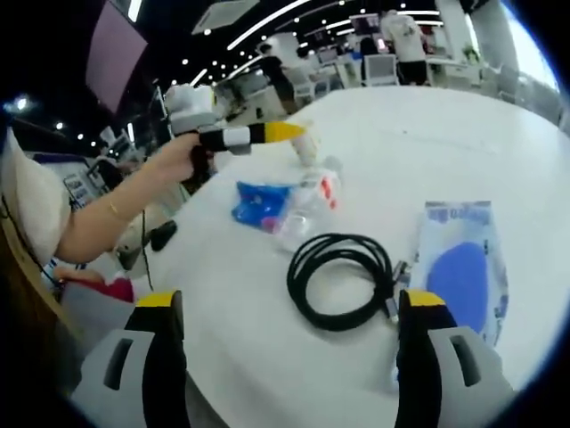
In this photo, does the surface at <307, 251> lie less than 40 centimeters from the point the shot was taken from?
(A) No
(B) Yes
B
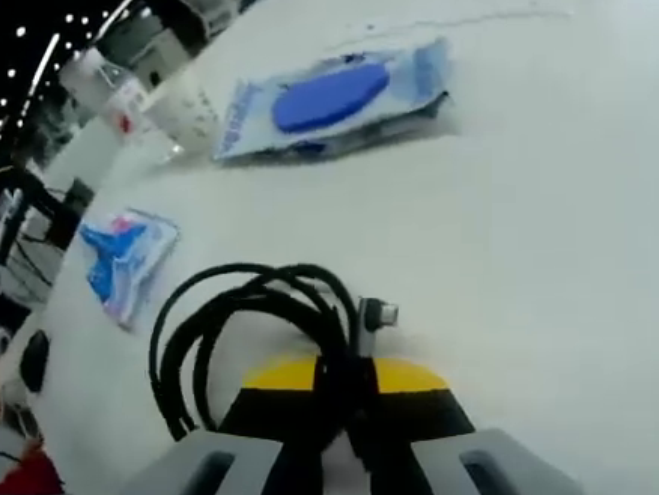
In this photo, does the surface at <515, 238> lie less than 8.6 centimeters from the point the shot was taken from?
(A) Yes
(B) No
B
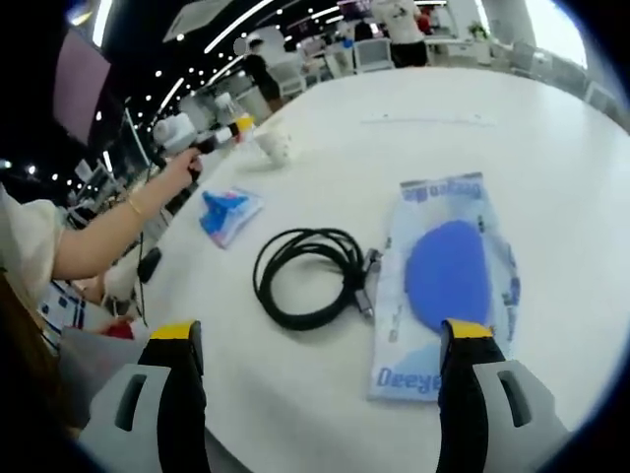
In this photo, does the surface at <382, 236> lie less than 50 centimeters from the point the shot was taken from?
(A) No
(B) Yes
B
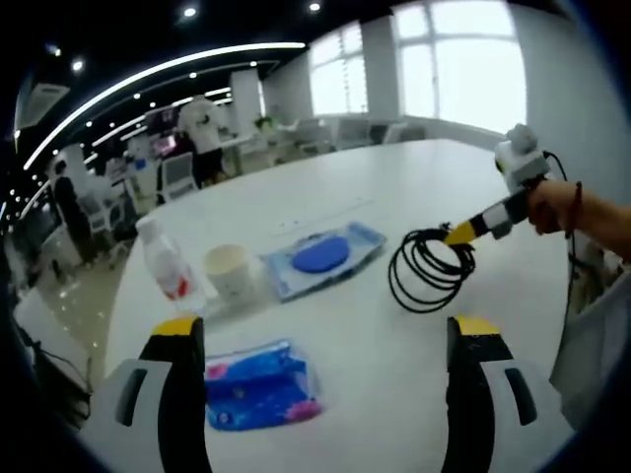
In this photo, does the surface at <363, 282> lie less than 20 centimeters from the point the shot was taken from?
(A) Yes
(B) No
B
